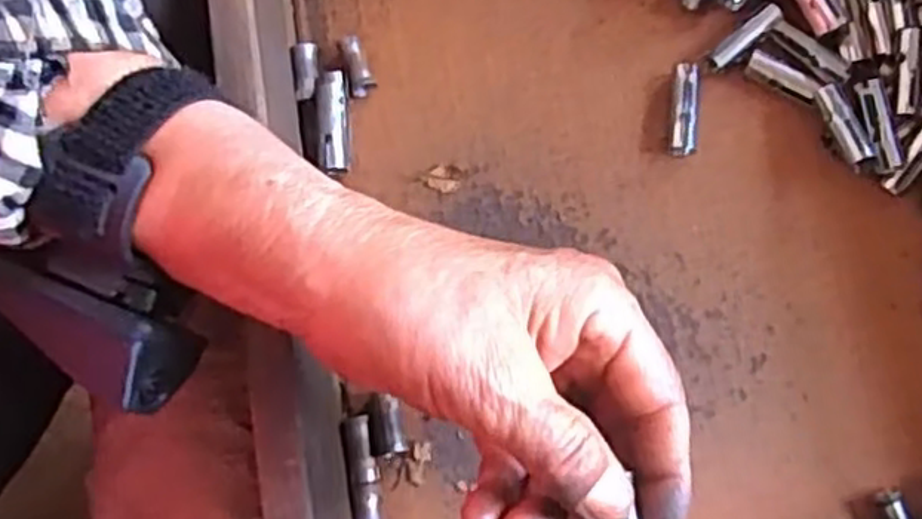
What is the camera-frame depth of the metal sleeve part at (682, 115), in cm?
38.2
